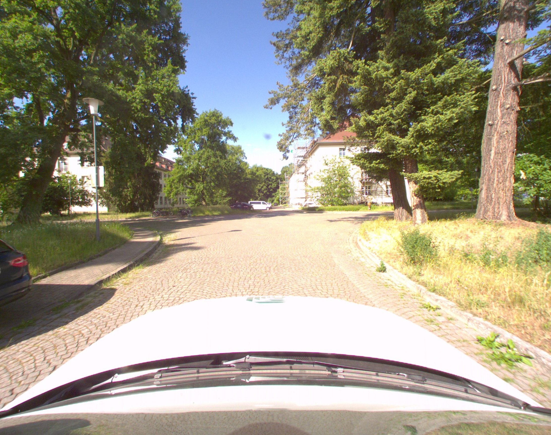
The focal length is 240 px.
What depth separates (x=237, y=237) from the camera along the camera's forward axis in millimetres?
10286

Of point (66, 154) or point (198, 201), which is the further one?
point (198, 201)

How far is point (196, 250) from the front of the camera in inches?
313

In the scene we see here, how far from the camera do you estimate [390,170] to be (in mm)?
12257

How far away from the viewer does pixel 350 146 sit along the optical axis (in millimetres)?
16702

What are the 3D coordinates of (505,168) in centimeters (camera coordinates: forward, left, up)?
(914, -829, 178)

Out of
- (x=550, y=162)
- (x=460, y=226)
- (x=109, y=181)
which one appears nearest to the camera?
(x=460, y=226)

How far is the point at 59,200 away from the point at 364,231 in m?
40.8

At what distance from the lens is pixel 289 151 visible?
15.4 metres

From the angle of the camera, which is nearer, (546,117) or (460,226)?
(460,226)

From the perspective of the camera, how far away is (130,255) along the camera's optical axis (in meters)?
7.07

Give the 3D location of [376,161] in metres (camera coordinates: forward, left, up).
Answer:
(10.31, -4.24, 2.35)

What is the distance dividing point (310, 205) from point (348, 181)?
26.5ft

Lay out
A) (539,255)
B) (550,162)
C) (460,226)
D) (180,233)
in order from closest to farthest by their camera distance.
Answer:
1. (539,255)
2. (460,226)
3. (550,162)
4. (180,233)

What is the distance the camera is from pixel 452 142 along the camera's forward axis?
13.7 metres

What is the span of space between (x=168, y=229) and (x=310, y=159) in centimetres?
4259

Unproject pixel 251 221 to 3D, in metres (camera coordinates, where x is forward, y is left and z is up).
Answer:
(18.25, 1.86, -0.32)

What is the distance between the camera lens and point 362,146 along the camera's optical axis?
56.9 ft

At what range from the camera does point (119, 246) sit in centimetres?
868

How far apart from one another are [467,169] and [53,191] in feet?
146

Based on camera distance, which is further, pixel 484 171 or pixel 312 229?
pixel 312 229

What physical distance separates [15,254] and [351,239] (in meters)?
9.55

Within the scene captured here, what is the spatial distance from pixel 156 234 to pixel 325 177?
1226 inches
